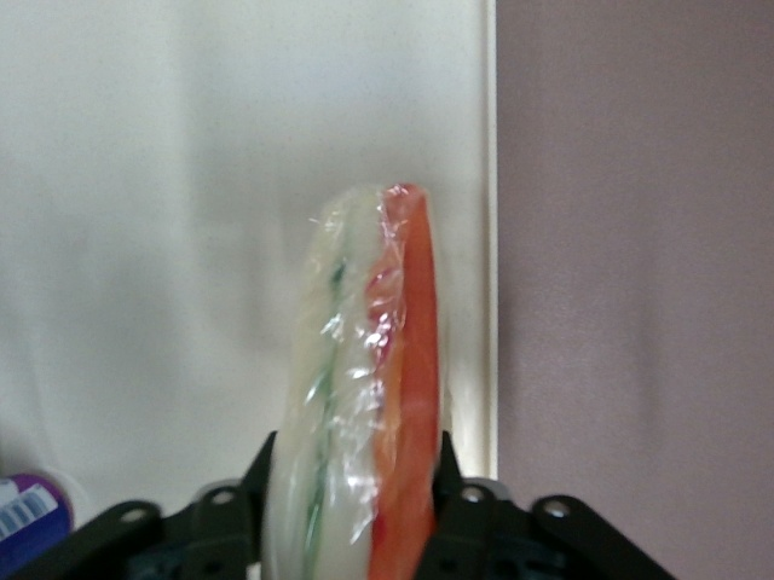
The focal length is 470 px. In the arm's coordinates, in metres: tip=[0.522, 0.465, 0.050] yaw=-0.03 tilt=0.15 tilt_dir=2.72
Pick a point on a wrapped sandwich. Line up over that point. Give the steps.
Wrapped sandwich: pixel (363, 375)
Going straight down, the gripper lands at: (363, 450)
Gap right in the picture ≈ 0.008 m
Gap up in the picture ≈ 0.034 m
Picture right, in the arm's axes = (cos(yaw), sin(yaw)) = (cos(-0.03), sin(-0.03)) = (1.000, -0.030)
Picture up, in the arm's axes = (-sin(yaw), cos(yaw)) = (0.030, 1.000)
Move = gap right × picture right + gap up × picture up = 0.008 × (1.000, -0.030) + 0.034 × (0.030, 1.000) = (0.009, 0.034) m
Target = tip + move = (0.522, 0.465) + (0.009, 0.034) = (0.531, 0.499) m
Length of the move = √(0.009² + 0.034²) = 0.035 m
Lined up already (within 0.02 m)? 0.035 ≥ 0.02, so no
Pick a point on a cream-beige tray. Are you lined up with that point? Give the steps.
Cream-beige tray: pixel (157, 241)
Going straight down, the gripper lands at: (363, 450)
Gap right in the picture ≈ -0.107 m
Gap up in the picture ≈ 0.074 m
Picture right, in the arm's axes = (cos(yaw), sin(yaw)) = (cos(-0.03), sin(-0.03)) = (1.000, -0.030)
Picture up, in the arm's axes = (-sin(yaw), cos(yaw)) = (0.030, 1.000)
Move = gap right × picture right + gap up × picture up = -0.107 × (1.000, -0.030) + 0.074 × (0.030, 1.000) = (-0.105, 0.077) m
Target = tip + move = (0.522, 0.465) + (-0.105, 0.077) = (0.417, 0.542) m
Length of the move = √((-0.105)² + 0.077²) = 0.130 m
Lined up (within 0.02 m)? 0.130 ≥ 0.02, so no
